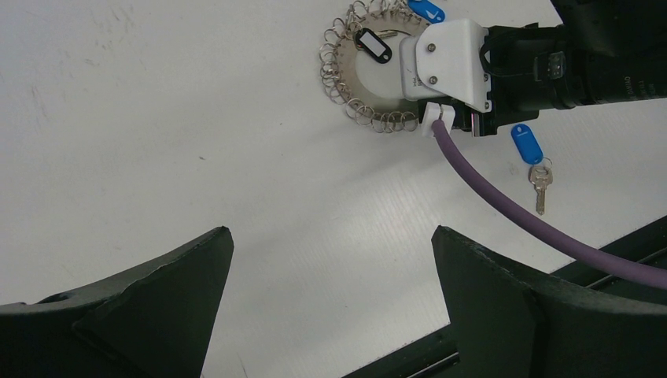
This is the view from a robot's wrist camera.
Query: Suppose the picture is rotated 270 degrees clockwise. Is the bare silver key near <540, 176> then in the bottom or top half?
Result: Top
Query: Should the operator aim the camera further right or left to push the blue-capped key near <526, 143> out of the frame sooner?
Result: Left
